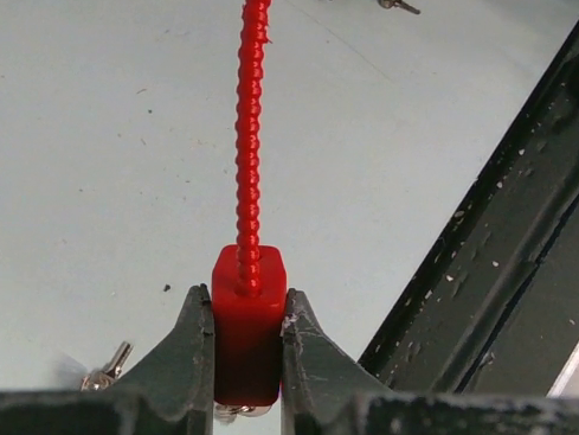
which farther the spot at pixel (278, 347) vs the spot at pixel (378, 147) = spot at pixel (378, 147)
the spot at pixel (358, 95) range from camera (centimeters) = 39.4
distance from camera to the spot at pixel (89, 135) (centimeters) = 35.8
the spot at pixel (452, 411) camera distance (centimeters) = 3.4
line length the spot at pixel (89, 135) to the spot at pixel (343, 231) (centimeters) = 19.7
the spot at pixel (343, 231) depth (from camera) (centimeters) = 38.1
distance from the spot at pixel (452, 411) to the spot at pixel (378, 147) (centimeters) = 36.9
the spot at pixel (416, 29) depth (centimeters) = 40.7
